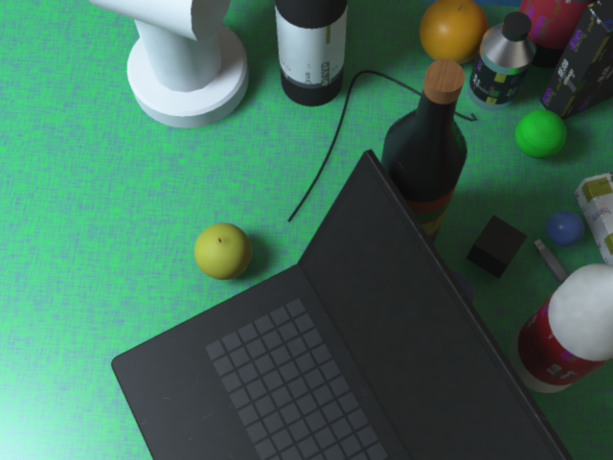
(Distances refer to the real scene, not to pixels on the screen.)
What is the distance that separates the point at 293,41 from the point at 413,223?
279 mm

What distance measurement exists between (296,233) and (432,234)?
155 mm

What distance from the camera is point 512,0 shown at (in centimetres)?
187.4

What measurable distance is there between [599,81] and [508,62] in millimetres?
114

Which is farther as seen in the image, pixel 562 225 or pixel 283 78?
pixel 283 78

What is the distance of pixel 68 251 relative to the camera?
0.851 meters

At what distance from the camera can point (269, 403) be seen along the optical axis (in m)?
0.771

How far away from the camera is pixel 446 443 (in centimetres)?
68.6

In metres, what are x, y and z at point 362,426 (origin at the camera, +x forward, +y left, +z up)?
(0.762, -0.056, -0.198)

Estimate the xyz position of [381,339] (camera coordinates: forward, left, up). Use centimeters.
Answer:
(72.9, -7.2, -10.6)

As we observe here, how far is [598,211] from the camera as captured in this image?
2.705 feet

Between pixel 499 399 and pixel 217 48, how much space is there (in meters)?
0.503

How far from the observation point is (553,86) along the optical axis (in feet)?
2.878

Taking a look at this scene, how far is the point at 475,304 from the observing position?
822mm

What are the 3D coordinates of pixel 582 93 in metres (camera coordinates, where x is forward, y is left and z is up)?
(0.859, -0.316, 0.156)

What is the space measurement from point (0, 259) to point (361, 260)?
411 millimetres

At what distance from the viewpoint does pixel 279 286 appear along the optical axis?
820 mm

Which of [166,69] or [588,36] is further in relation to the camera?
[166,69]

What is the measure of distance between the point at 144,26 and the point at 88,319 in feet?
1.033

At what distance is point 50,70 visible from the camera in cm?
94.3
